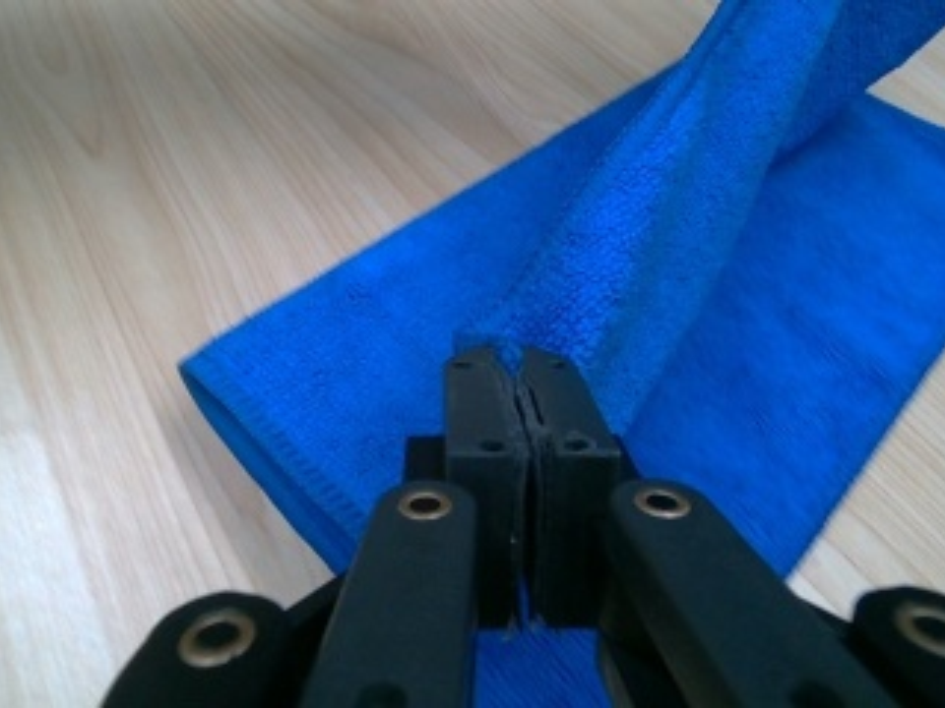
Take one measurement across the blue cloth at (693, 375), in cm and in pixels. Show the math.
Actual size ≈ 15.9 cm
Opposite edges: (540, 145), (805, 543)
Size in the image = √((805 - 540)² + (543 - 145)²) = 478 px
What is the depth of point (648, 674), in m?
0.07
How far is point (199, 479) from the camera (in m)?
0.16
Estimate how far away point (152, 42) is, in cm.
25.2
